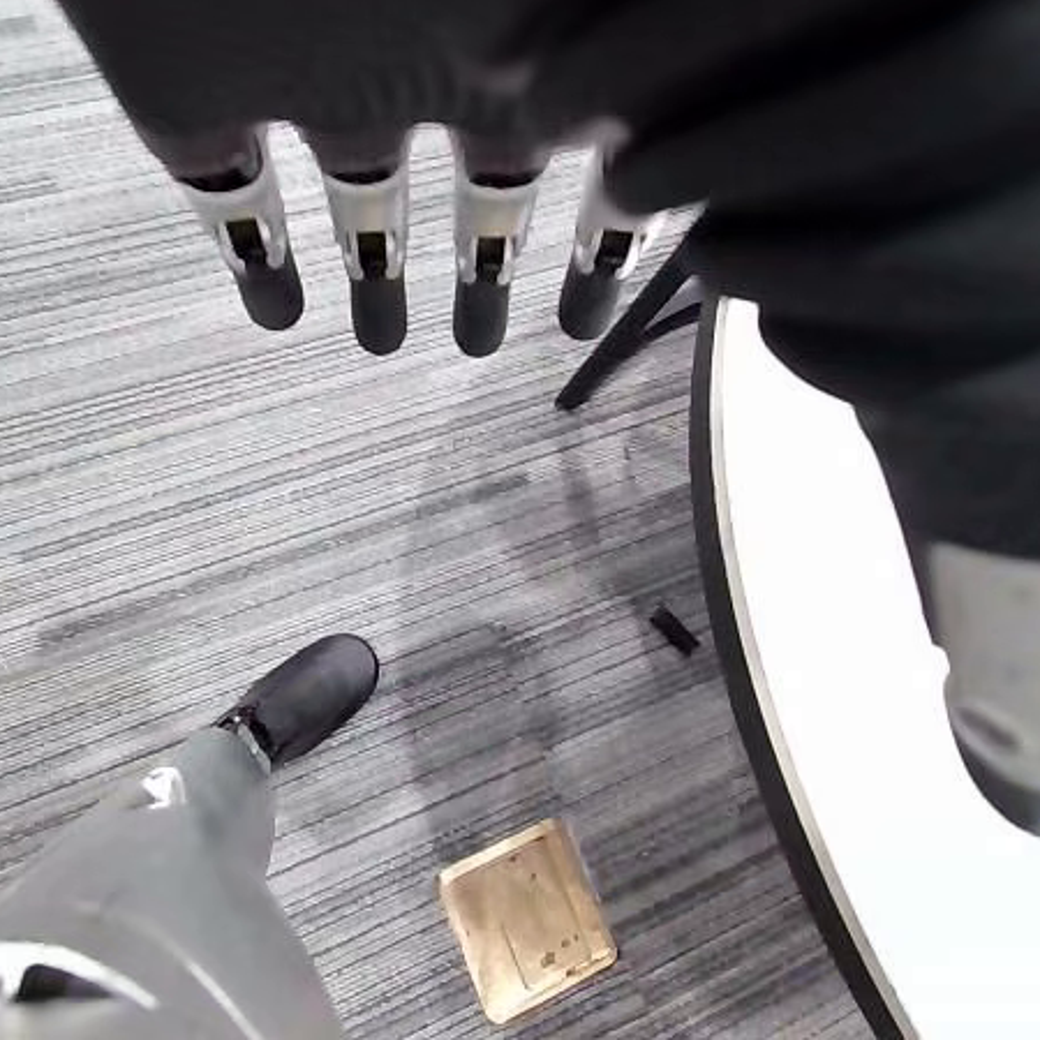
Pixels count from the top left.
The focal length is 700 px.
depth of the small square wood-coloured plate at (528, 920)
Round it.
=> Close to 52 centimeters.
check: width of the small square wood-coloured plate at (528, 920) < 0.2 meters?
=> yes
